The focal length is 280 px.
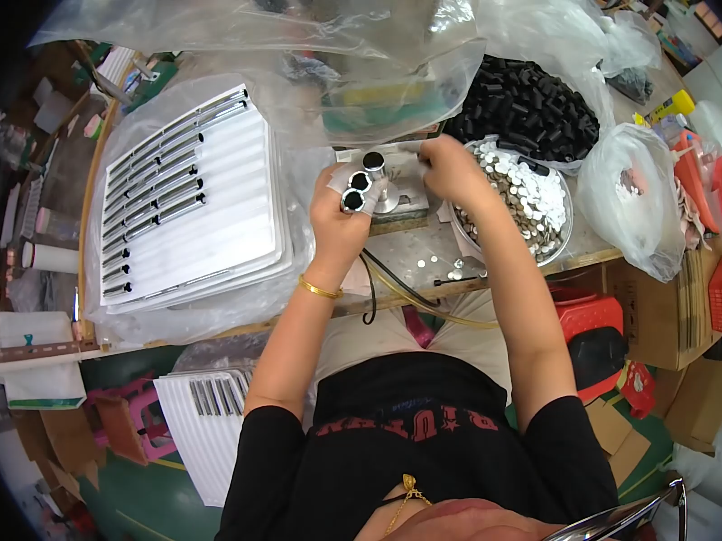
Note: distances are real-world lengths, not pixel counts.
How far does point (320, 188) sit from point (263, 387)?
245mm

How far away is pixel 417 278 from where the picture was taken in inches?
16.74

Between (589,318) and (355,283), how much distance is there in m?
0.61

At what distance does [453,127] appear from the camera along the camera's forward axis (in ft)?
1.31

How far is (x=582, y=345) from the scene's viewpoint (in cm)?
49.0

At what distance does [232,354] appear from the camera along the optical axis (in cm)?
66.5

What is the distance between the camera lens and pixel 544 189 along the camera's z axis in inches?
14.72

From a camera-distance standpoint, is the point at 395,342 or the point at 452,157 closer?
the point at 452,157

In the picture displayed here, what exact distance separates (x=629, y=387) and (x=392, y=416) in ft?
4.58

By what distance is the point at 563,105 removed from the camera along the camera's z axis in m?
0.33

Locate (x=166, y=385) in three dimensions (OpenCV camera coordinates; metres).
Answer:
(-0.540, 0.304, 0.578)

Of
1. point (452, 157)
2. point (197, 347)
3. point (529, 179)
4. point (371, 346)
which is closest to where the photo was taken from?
point (452, 157)

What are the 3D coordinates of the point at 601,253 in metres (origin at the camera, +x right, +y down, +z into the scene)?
(0.432, -0.037, 0.366)

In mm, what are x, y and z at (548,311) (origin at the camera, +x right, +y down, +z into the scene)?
(225, 48, 280)

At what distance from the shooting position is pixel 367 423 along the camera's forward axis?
0.27 metres

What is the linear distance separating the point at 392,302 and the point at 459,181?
0.656 ft

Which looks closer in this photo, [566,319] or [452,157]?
[452,157]

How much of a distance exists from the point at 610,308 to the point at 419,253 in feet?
1.98

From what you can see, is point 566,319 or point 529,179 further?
point 566,319

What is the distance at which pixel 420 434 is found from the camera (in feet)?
0.83

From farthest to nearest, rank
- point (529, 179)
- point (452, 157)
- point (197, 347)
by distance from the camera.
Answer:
point (197, 347) > point (529, 179) > point (452, 157)

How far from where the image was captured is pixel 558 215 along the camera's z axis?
37.9 cm

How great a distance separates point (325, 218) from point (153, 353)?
164.2 cm
